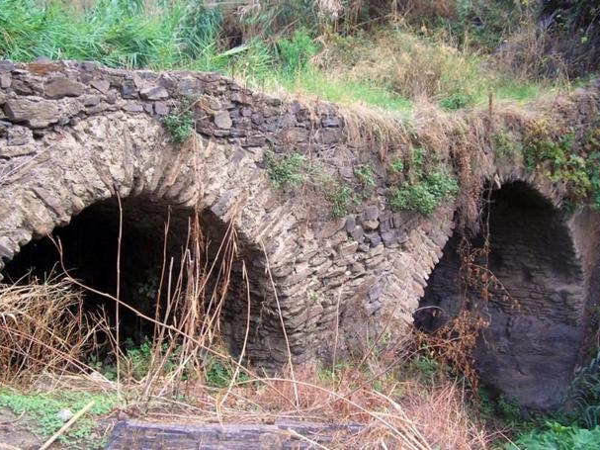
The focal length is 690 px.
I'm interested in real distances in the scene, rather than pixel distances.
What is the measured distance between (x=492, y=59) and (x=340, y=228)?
4.74 m

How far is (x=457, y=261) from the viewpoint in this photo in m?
8.49

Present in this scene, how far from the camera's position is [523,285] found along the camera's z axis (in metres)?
8.75

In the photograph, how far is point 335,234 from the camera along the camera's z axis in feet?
17.2

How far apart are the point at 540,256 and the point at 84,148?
6381 millimetres

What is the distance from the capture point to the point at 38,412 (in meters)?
2.65

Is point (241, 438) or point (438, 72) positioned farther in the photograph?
point (438, 72)

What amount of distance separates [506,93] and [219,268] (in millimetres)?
4399

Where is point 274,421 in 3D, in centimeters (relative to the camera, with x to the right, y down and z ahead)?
(-10, 79, 277)

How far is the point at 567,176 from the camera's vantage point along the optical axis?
724 centimetres

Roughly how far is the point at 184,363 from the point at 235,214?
1.41 m

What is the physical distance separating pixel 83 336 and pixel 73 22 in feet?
7.21

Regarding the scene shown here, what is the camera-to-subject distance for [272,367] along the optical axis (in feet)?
17.2

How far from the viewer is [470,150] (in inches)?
244

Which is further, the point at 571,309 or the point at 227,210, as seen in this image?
the point at 571,309

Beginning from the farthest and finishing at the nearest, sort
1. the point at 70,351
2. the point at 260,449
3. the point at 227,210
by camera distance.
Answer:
the point at 227,210 > the point at 70,351 > the point at 260,449

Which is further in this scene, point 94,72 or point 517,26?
point 517,26

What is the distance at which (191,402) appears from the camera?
297 cm

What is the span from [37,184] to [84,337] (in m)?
0.95

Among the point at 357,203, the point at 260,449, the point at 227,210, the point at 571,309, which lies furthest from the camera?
the point at 571,309

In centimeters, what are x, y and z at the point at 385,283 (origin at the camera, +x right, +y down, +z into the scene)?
(70, 48, 574)

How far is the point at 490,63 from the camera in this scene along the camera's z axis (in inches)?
347

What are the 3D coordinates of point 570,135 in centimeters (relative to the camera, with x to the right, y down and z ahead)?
(281, -93, 721)
